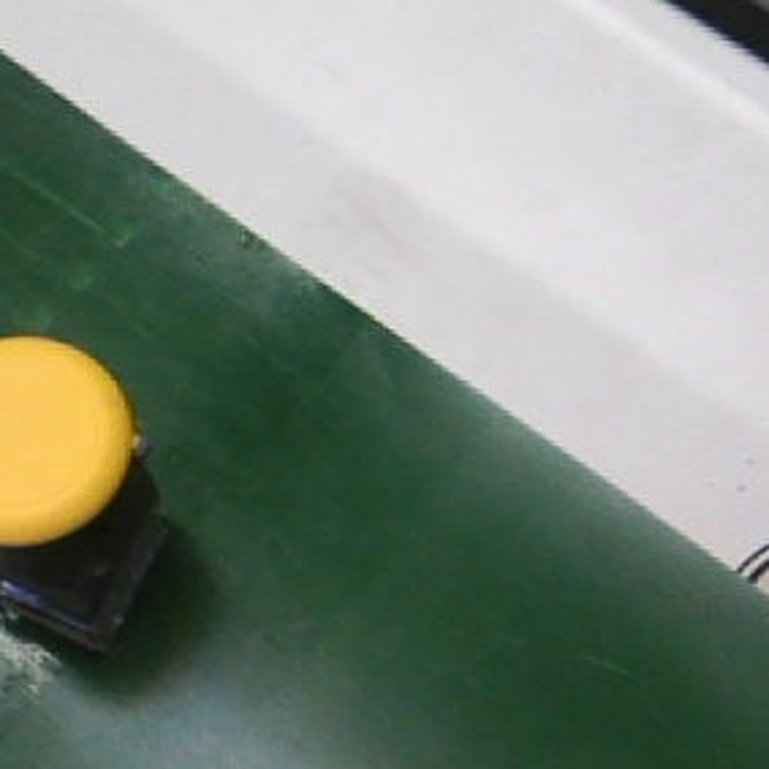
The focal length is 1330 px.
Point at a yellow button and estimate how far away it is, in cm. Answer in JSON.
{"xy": [25, 427], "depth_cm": 22.6}
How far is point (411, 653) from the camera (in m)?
0.288
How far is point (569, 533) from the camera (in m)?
0.295
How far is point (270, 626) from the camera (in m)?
0.291
